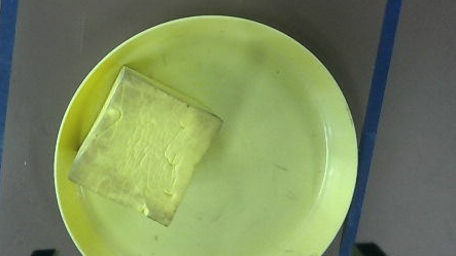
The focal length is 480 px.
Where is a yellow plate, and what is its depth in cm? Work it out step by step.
Pixel: (267, 200)
Opposite edges: (55, 163), (355, 163)
Size in the image = 355 - 55 = 300 px
Actual size ≈ 18.6 cm
Depth = focal length · actual size / size in the image = 480 · 18.6 / 300 = 29.8 cm
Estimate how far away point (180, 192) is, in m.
0.263
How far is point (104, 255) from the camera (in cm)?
29.7
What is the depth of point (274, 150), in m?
0.307
